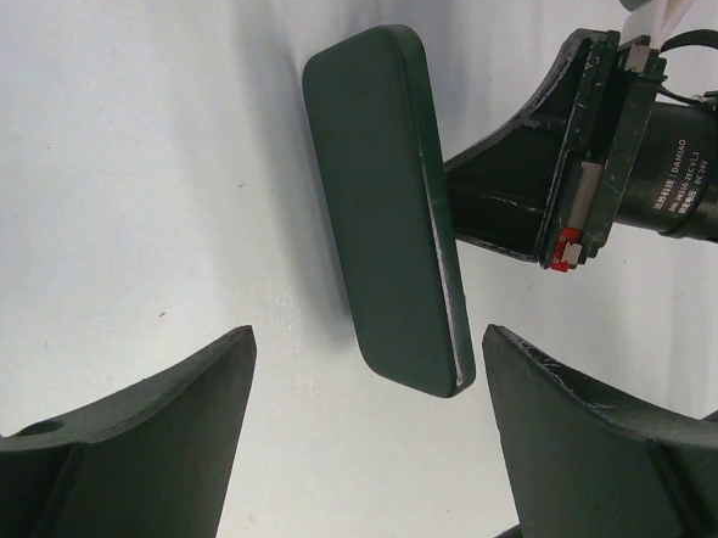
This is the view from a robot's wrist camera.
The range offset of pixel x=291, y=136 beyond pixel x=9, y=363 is 0.053 m.
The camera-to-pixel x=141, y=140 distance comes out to 0.208 m.
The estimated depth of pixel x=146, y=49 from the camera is 0.205 m.
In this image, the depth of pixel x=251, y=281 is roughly 0.241 m.
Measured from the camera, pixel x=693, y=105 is 0.198 m away.
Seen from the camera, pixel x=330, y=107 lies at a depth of 0.219 m.
